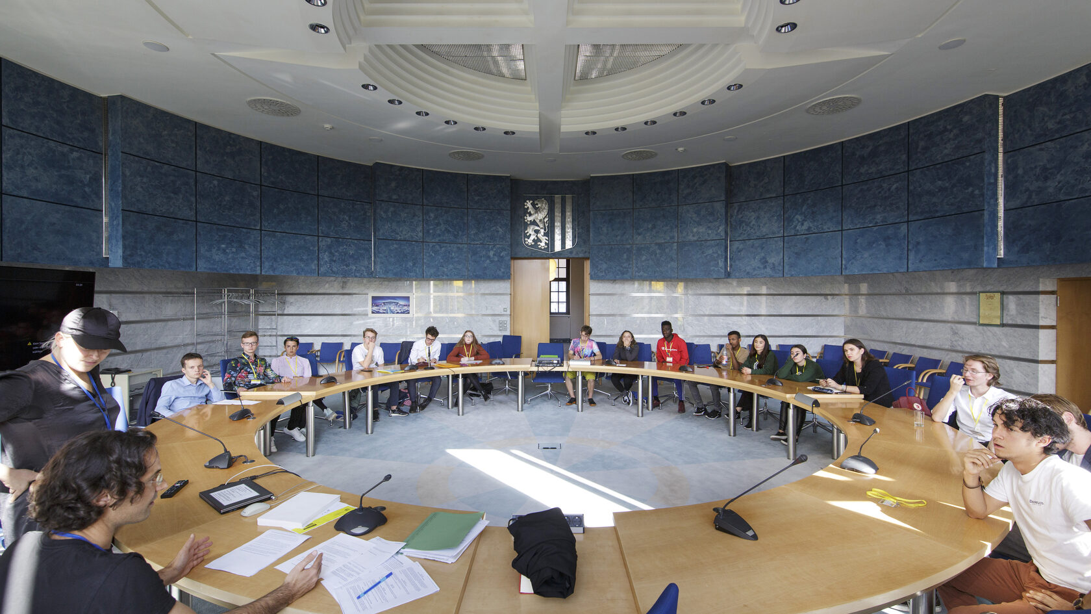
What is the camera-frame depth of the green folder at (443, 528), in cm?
191.3
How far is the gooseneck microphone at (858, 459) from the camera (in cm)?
262.7
